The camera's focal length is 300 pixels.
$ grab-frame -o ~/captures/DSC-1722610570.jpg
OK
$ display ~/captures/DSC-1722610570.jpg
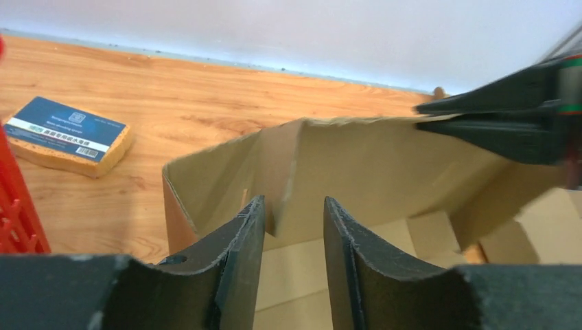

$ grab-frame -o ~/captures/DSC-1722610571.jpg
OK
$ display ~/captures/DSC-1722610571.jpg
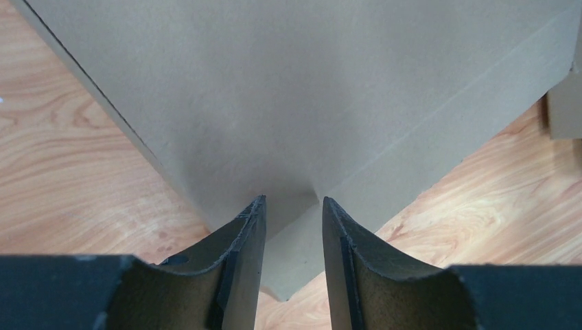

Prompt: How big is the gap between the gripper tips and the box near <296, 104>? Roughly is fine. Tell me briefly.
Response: It measures 5 centimeters.

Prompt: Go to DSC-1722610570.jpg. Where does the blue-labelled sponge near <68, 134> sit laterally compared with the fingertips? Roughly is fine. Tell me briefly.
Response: Maybe 25 centimeters to the left.

